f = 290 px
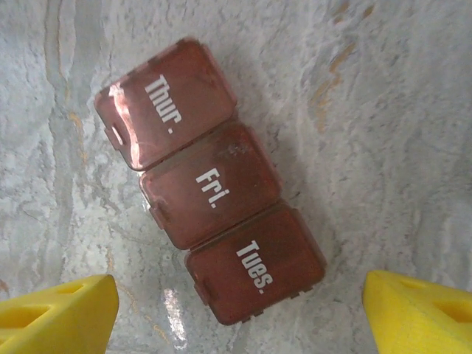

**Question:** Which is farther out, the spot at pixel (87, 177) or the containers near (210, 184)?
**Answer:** spot at pixel (87, 177)

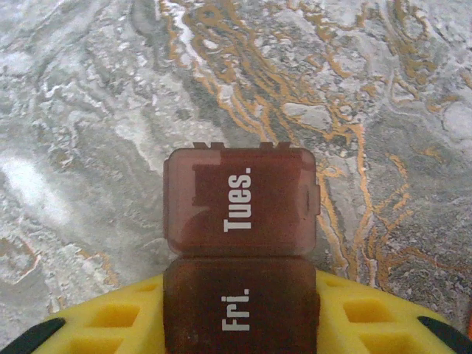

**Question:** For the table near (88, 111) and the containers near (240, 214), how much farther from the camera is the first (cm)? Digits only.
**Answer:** 2.5

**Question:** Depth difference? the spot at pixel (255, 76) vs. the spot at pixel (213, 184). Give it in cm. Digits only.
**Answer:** 2.4

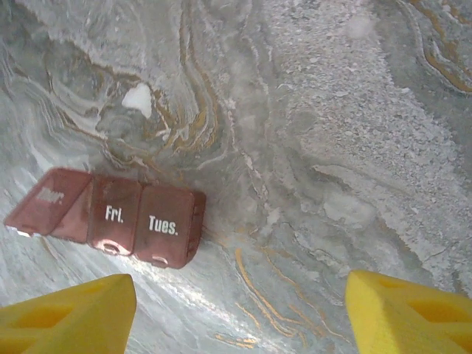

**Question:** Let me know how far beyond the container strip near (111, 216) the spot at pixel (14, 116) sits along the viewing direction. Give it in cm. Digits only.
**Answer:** 4.5

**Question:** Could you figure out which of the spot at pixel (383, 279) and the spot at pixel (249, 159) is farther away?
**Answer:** spot at pixel (249, 159)

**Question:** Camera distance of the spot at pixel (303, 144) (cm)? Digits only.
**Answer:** 15.0

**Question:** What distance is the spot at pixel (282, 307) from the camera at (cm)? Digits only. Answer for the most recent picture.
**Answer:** 15.1

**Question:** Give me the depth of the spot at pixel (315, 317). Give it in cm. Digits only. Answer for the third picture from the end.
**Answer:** 11.3

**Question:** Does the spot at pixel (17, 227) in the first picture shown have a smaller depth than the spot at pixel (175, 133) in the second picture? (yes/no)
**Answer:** no

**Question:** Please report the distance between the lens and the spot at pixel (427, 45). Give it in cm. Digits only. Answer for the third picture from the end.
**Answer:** 10.1

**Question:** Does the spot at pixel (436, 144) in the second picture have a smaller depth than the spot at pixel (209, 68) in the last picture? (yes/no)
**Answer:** yes

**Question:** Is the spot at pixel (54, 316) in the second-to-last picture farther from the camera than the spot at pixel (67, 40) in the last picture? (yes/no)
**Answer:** no

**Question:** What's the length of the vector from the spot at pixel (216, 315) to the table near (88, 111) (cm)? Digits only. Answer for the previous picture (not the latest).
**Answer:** 7.9

